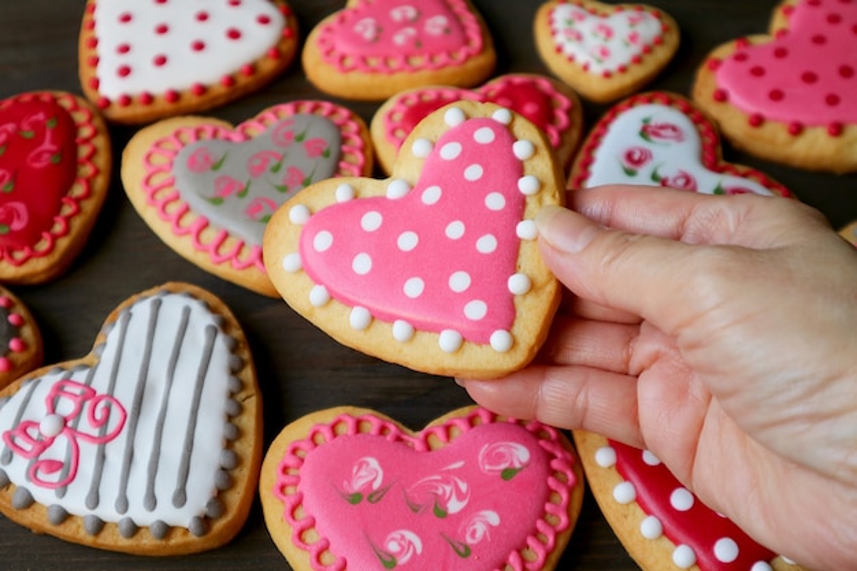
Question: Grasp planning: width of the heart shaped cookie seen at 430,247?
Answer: Just about 7.0 cm.

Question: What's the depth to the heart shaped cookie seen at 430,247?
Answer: Its depth is about 32.0 cm.

